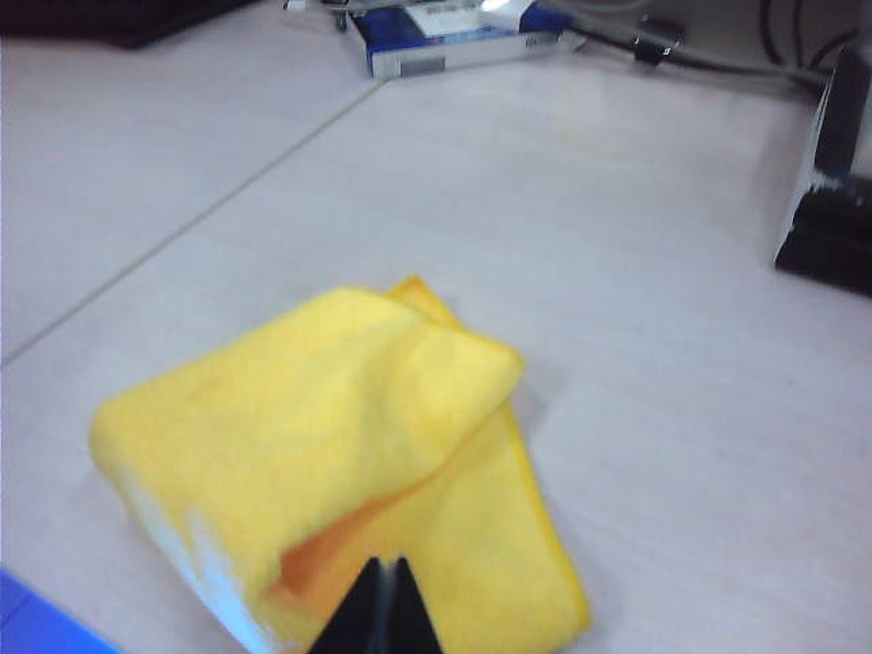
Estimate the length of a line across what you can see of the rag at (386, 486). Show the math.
Real size: about 14.3 cm
Edges: (161, 549), (525, 448)
Size in the image = sqrt((525 - 161)^2 + (549 - 448)^2) = 378 px
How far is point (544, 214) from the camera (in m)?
0.392
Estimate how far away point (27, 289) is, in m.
0.343
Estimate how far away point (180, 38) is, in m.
0.584
